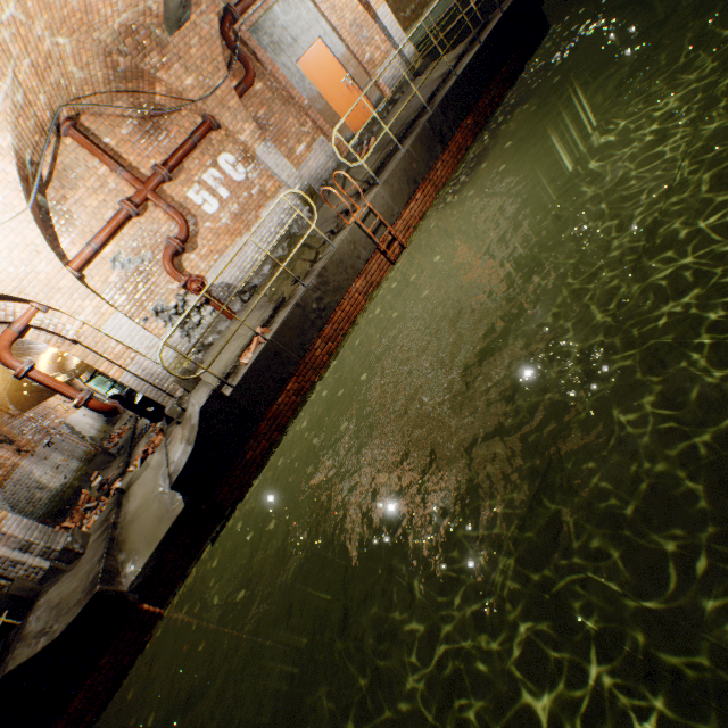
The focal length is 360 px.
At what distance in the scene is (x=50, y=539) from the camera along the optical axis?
709cm

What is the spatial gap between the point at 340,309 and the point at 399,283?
61.2 inches

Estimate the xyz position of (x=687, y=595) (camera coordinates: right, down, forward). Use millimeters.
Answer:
(4233, 3028, 4762)

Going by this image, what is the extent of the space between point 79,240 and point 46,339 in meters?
1.95

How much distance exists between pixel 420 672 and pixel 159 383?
23.9 ft

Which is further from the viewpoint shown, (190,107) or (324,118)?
(324,118)

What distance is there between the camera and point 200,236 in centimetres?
791

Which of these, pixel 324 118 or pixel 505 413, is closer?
pixel 505 413

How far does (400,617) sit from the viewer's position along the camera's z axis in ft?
22.6

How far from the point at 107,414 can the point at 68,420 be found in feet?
40.4

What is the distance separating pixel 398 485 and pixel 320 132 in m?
8.78

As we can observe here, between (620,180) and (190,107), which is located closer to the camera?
(190,107)

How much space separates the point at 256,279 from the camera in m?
8.45

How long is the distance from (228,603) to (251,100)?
10480mm

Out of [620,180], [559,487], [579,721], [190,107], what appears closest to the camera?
[579,721]

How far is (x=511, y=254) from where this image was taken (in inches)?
377

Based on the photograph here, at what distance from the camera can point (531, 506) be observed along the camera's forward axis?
673 centimetres

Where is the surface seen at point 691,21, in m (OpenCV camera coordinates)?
(10.20, -10.70, 11.35)

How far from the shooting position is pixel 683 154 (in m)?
9.03

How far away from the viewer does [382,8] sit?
9.58 metres

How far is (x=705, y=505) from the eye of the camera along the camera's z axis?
17.0 ft

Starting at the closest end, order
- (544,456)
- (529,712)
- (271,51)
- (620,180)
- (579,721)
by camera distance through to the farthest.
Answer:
(579,721) < (529,712) < (544,456) < (271,51) < (620,180)

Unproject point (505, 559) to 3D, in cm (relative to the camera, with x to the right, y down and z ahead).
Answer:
(250, 345, 644)
